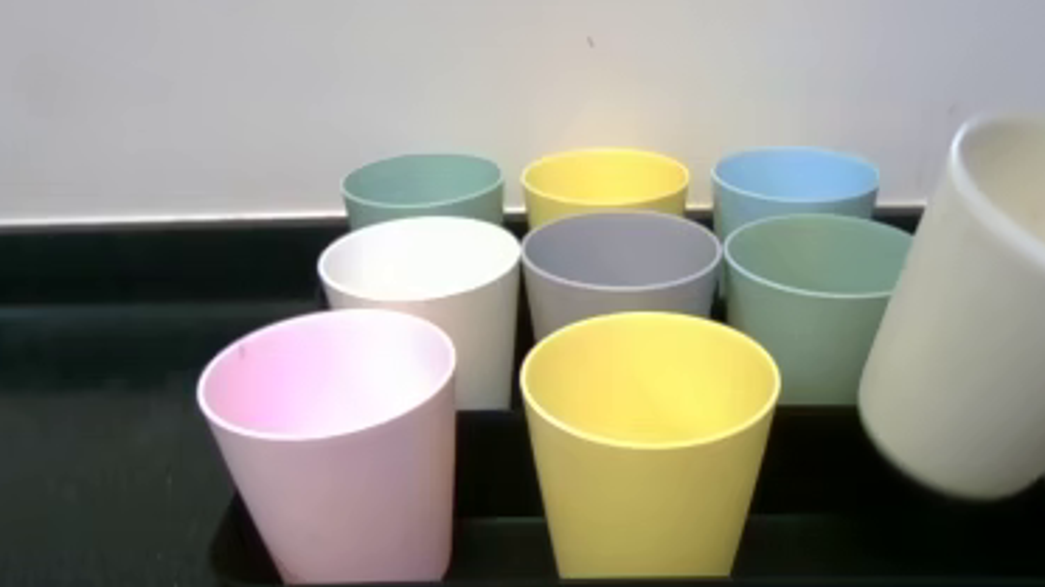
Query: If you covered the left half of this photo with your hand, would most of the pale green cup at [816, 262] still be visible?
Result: yes
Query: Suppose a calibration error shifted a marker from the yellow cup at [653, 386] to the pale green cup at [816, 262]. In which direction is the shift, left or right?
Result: right
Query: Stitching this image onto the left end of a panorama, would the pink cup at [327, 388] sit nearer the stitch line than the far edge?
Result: no
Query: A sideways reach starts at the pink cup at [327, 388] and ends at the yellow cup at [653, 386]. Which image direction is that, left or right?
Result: right
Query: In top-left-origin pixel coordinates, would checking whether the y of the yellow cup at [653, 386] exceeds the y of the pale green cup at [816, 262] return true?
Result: yes
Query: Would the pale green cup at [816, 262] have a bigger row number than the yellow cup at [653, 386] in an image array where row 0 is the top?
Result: no
